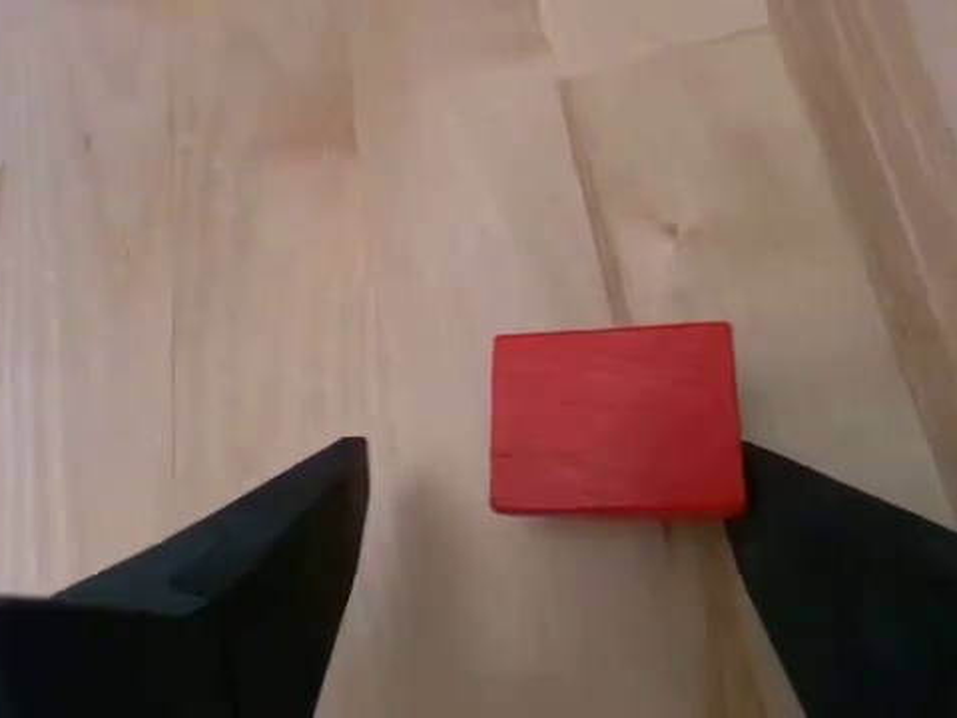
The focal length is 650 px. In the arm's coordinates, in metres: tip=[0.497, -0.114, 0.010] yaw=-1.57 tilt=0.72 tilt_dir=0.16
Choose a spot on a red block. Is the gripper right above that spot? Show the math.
Red block: at (613, 421)
Where the gripper would land: (545, 477)
Offset right in the image: about 0.011 m
Offset up in the image: about 0.004 m
Image right, in the arm's axes = (cos(yaw), sin(yaw)) = (cos(-1.57), sin(-1.57)) = (0.001, -1.000)
Image up, in the arm's axes = (-sin(yaw), cos(yaw)) = (1.000, 0.001)
Move = offset right * image right + offset up * image up = 0.011 * (0.001, -1.000) + 0.004 * (1.000, 0.001) = (0.004, -0.011) m
Goal = tip + move = (0.497, -0.114) + (0.004, -0.011) = (0.501, -0.125) m
Length of the move = sqrt(0.004^2 + (-0.011)^2) = 0.012 m
Lined up (within 0.02 m)? 0.012 < 0.02, so yes
